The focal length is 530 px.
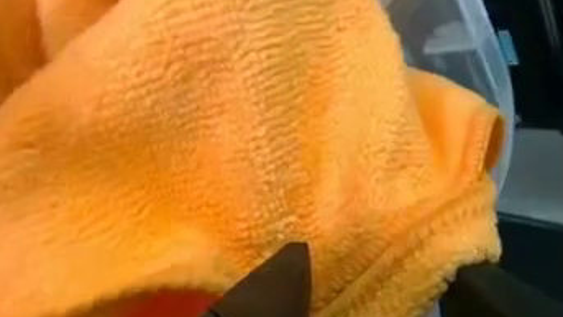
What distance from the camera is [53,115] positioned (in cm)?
11.6

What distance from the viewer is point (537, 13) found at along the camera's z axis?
504 mm

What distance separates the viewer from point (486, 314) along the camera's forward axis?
7.5 cm

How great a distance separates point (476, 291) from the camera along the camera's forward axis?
0.259ft

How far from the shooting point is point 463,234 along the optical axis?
3.99 inches

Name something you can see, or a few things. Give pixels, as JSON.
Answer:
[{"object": "orange towel", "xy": [214, 125]}]
